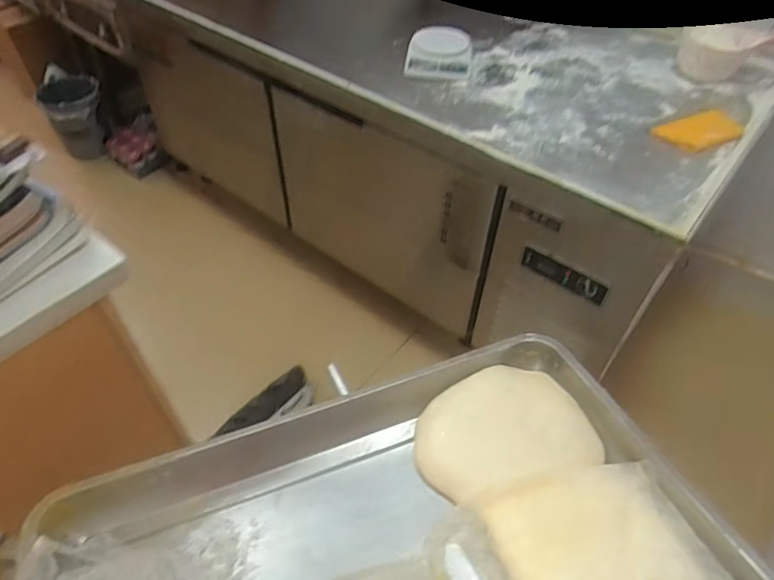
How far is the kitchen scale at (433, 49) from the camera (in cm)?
129.7
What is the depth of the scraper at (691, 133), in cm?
111.3
